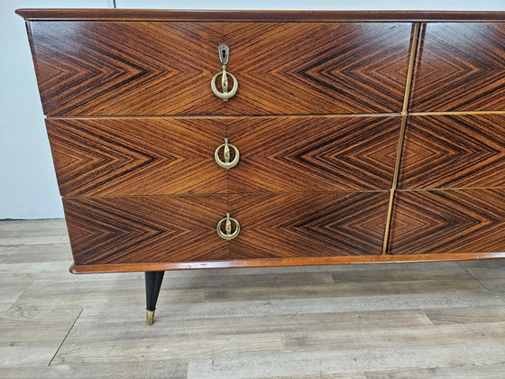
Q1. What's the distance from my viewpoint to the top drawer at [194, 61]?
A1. 91.7 cm, roughly.

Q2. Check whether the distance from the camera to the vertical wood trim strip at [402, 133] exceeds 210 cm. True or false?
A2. false

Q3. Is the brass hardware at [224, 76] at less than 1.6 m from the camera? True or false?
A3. true

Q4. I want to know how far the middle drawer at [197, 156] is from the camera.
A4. About 97.8 cm.

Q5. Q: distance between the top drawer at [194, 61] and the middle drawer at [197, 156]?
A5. Roughly 21.4 cm in a straight line.

